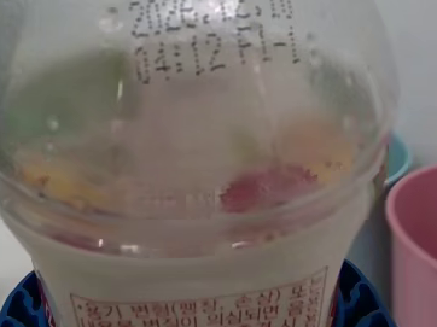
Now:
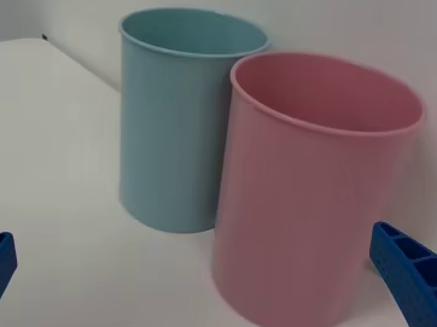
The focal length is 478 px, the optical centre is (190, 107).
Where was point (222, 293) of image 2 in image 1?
out of view
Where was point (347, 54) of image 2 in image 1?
out of view
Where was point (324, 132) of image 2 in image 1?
out of view
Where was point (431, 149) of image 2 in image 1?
out of view
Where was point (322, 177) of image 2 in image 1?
out of view
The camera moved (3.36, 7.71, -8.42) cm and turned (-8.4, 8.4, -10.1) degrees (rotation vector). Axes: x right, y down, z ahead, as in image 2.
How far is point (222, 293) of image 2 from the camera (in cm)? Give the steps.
In image 1: out of view, so can't triangulate
Estimated depth ≈ 46.7 cm
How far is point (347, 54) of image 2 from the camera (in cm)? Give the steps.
In image 1: out of view, so can't triangulate
Estimated depth ≈ 49.0 cm
